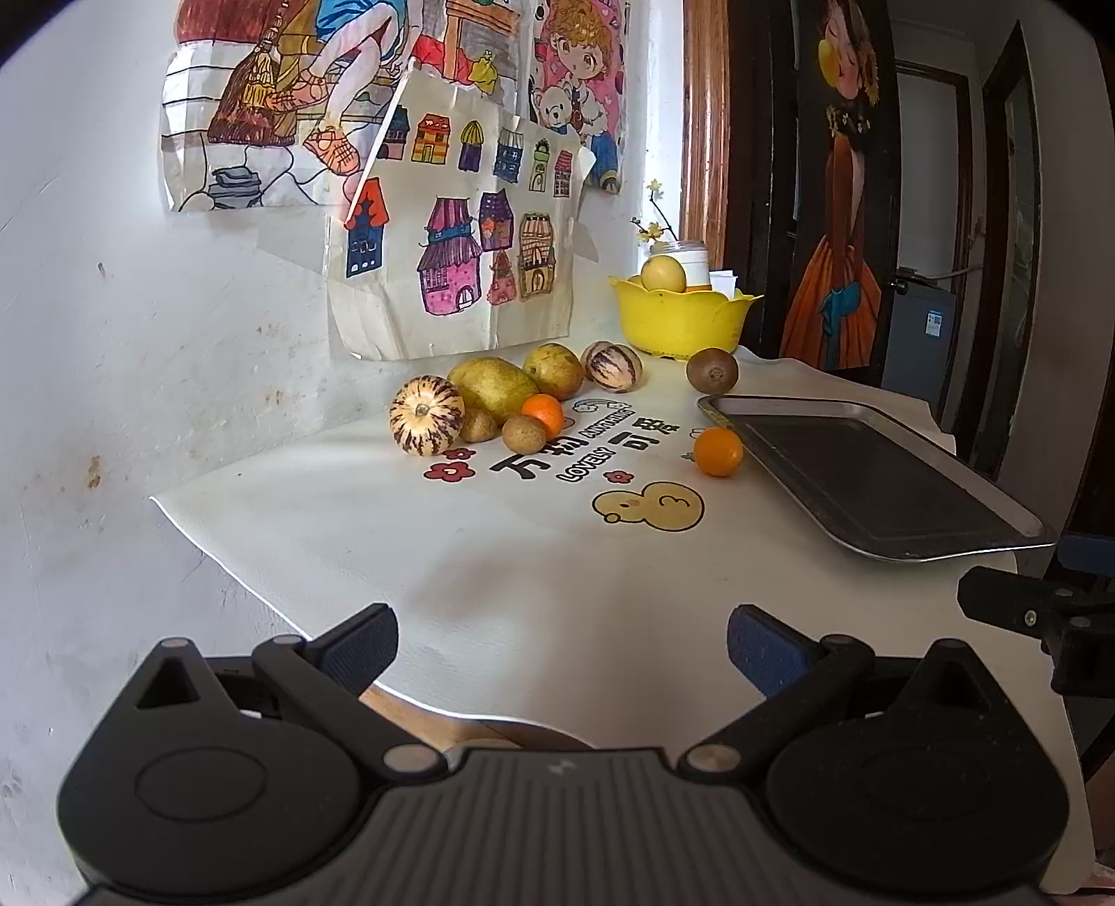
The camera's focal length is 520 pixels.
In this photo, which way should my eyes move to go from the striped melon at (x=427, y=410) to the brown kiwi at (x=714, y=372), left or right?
Right.
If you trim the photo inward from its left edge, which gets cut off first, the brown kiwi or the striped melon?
The striped melon.
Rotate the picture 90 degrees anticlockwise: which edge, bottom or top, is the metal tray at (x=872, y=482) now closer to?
Top.
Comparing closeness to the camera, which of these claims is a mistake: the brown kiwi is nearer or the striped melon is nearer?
The brown kiwi is nearer.
